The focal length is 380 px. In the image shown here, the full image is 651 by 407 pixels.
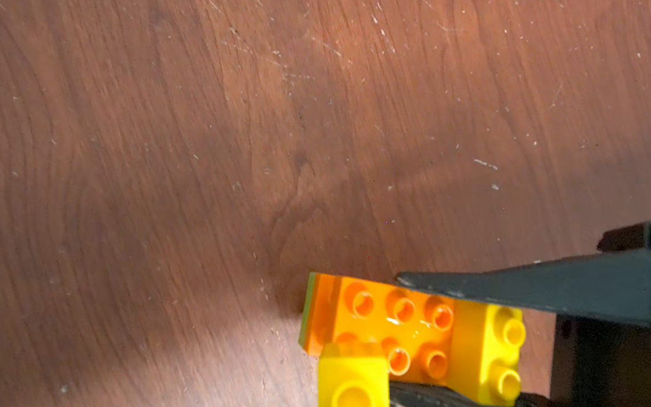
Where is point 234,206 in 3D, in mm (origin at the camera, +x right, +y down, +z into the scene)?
(-44, 2, 191)

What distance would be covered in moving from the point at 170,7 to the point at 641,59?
34.3cm

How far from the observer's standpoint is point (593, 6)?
278mm

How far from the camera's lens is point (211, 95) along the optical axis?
19.3 centimetres

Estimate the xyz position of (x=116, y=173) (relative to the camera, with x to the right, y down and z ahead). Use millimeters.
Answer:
(-93, -12, 179)

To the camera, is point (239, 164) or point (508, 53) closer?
point (239, 164)

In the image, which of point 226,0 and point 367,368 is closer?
point 367,368

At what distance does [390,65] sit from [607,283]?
0.158m

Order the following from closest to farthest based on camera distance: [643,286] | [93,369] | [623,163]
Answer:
[643,286], [93,369], [623,163]

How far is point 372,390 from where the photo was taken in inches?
3.06

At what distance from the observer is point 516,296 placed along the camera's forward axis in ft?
0.381

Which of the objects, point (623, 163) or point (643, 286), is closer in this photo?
point (643, 286)

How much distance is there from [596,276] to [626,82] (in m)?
0.254

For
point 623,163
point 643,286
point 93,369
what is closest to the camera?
point 643,286

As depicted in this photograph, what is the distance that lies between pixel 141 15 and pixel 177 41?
0.060ft

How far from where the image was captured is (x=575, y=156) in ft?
0.847

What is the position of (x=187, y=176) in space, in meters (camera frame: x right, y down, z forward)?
(-0.065, -0.012, 0.187)

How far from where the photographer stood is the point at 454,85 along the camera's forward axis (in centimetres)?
23.4

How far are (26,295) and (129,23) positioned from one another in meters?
0.120

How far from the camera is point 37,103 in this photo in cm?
17.4

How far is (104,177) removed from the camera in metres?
0.177

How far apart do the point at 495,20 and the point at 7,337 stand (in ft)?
1.004

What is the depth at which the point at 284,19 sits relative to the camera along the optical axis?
0.208 metres
